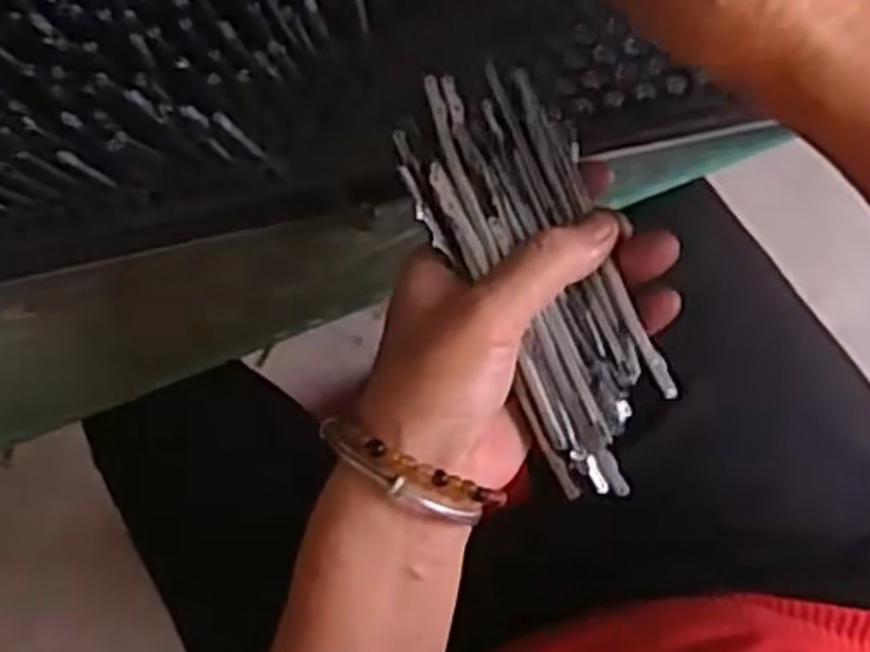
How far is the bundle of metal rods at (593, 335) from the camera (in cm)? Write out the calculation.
Edges: (423, 81), (628, 493)
Actual span: about 16.2 cm
Apparent span = sqrt((628 - 423)^2 + (493 - 81)^2) = 460 px
Focal length: about 990 px
Depth = focal length * actual span / apparent span = 990 * 16.2 / 460 = 34.9 cm
